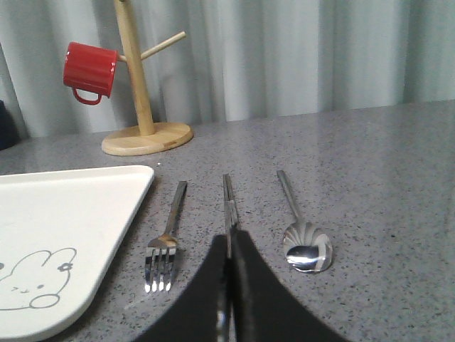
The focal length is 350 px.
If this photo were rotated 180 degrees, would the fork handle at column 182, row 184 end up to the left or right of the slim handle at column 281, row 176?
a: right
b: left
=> a
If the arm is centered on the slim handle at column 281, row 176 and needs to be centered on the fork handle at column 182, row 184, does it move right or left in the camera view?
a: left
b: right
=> a
